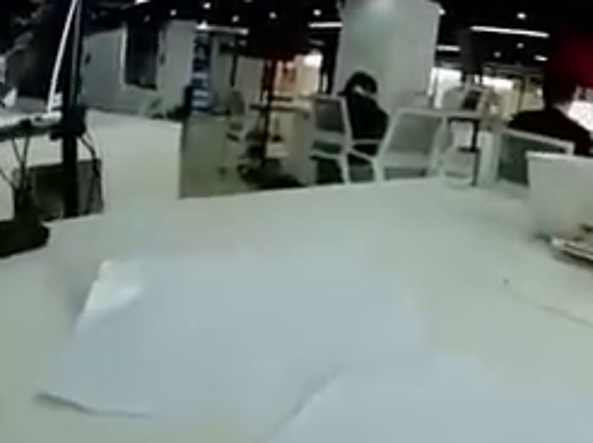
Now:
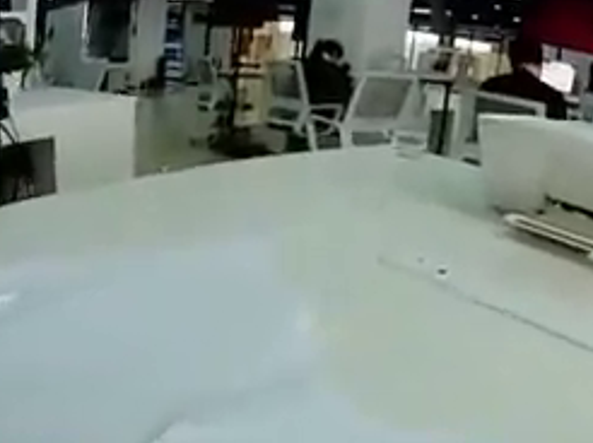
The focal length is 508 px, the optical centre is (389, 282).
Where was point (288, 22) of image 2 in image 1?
[315, 56]
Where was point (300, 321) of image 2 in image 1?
[403, 313]
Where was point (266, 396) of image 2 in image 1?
[393, 363]
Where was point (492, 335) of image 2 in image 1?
[554, 329]
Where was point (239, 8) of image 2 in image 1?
[270, 40]
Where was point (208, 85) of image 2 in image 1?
[239, 115]
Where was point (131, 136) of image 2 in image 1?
[177, 160]
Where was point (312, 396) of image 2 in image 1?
[428, 364]
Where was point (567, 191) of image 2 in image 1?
out of view
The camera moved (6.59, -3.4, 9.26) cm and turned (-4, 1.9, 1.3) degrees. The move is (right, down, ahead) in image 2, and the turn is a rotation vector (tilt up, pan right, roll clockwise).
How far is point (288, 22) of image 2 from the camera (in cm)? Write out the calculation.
Match in image 1: (315, 56)
Lens distortion: too large to triangulate
Depth ≈ 487.0 cm
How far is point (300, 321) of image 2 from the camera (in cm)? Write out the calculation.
Match in image 1: (403, 313)
Lens distortion: small
Without the rotation = (403, 313) rotated by (4, -1.9, -1.3) degrees = (386, 277)
Disparity in x = 386 - 300 = 86 px
Pixels from centre = 386 - 389 = -3 px
Depth = (focal length × move right - pixels from centre × move ahead) / disparity = (508 × 6.59 - (-3) × 9.26) / 86 = (3347.72 - (-27.78)) / 86 = 3375.5 / 86 = 39.2 cm
